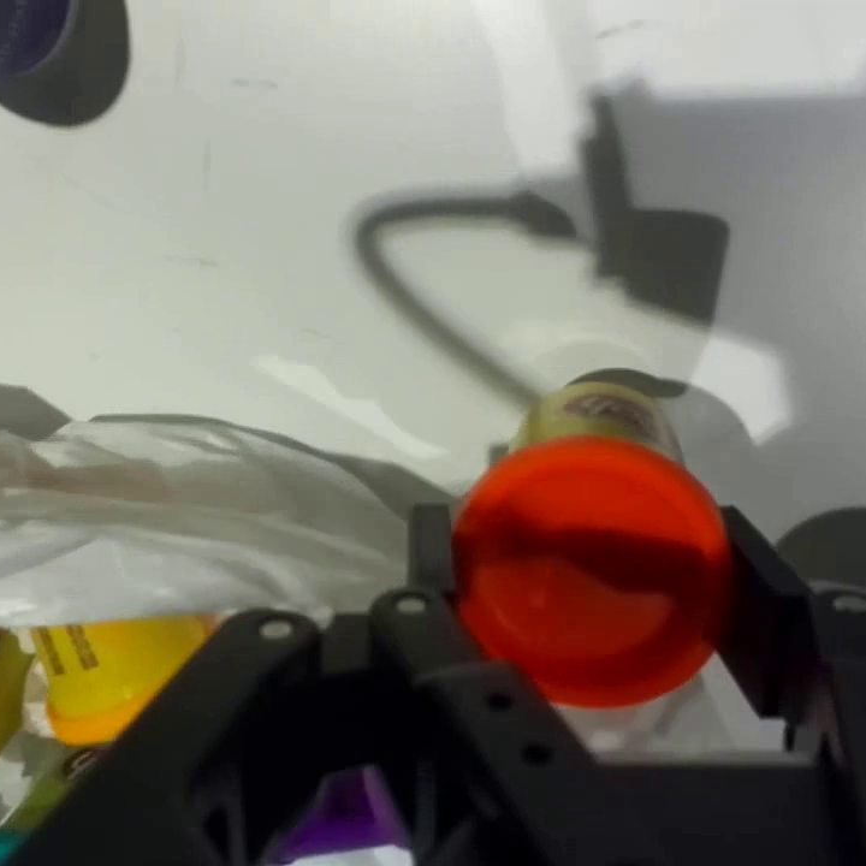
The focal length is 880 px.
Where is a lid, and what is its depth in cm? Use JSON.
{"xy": [591, 539], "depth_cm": 15.0}
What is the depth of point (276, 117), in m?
0.209
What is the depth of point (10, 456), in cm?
23.0
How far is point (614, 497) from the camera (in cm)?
14.8
